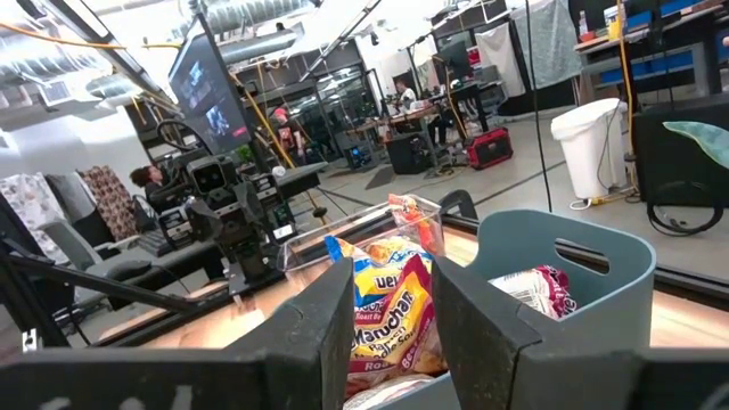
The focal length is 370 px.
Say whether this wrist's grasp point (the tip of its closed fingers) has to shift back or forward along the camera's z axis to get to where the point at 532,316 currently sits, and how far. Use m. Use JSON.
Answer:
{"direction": "back", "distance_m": 0.040}

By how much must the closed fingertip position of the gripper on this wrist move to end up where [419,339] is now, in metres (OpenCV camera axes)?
(0.040, 0.098, 0.215)

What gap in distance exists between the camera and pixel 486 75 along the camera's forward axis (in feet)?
19.68

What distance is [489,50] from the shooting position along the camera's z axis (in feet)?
19.54

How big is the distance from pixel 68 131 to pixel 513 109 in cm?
621.9

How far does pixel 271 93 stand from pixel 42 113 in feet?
8.75

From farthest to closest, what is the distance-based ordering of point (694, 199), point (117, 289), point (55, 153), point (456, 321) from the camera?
point (55, 153), point (694, 199), point (117, 289), point (456, 321)

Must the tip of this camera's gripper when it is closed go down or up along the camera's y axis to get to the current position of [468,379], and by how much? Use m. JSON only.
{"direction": "down", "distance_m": 0.019}

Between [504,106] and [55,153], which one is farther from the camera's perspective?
[504,106]

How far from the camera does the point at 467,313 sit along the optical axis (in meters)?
0.08

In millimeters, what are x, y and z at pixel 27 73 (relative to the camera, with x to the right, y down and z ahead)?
(-3329, -1336, 3667)

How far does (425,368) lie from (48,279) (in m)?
0.70

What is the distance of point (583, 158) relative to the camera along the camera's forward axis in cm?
242.1

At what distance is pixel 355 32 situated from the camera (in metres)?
5.41

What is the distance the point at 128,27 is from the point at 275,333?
482.8 cm

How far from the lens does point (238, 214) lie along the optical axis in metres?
0.58

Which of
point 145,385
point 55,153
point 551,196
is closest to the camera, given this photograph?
point 145,385

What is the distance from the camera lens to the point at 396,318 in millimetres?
326

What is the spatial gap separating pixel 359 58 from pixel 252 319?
17.941ft

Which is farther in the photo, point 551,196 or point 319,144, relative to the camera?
point 319,144

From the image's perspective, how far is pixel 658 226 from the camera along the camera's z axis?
185.4 cm

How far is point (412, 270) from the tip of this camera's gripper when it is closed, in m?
0.24

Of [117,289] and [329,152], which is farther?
[329,152]

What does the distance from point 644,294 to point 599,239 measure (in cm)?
7.3

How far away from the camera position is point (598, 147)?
7.846 ft

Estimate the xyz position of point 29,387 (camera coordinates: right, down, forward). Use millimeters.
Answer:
(-31, 17, 35)

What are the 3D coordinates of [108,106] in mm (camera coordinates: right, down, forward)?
(-3149, -1256, 4572)
